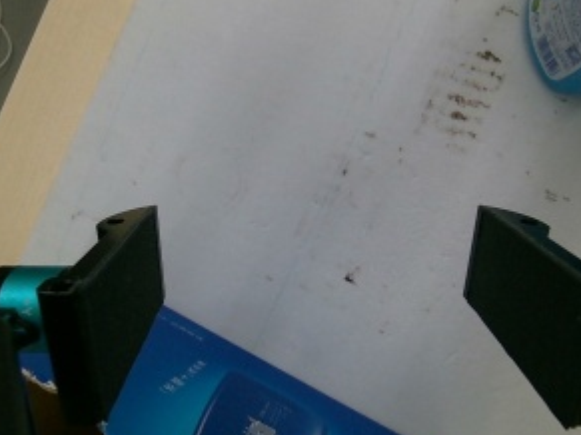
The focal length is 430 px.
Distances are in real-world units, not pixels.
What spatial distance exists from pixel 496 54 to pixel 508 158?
72 millimetres

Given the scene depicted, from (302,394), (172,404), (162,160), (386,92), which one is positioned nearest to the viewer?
(172,404)

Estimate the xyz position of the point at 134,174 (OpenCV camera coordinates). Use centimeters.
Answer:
(-12.2, -3.4, 33.6)

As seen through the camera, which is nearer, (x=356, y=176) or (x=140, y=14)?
(x=356, y=176)

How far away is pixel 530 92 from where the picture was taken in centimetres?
29.7

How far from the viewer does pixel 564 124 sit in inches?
11.56

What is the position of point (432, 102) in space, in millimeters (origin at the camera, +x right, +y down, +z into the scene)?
(99, -80, 306)

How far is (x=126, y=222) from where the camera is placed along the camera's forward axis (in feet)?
0.32

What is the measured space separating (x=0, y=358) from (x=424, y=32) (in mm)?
321

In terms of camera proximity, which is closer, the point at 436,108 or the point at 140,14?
the point at 436,108

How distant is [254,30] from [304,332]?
8.92 inches

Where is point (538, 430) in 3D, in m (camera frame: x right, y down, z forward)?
(0.164, 0.141, 0.288)

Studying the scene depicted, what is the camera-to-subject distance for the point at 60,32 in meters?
0.37

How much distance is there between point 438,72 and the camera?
0.31m

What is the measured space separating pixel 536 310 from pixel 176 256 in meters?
0.28

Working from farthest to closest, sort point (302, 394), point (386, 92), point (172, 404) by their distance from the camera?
point (386, 92)
point (302, 394)
point (172, 404)

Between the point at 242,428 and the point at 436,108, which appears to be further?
the point at 436,108

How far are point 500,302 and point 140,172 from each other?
0.29 m

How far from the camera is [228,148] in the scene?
0.33m

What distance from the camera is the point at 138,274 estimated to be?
3.67 inches

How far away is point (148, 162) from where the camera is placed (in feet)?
1.10

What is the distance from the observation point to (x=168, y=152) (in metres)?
0.33

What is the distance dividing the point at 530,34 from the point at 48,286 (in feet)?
1.07
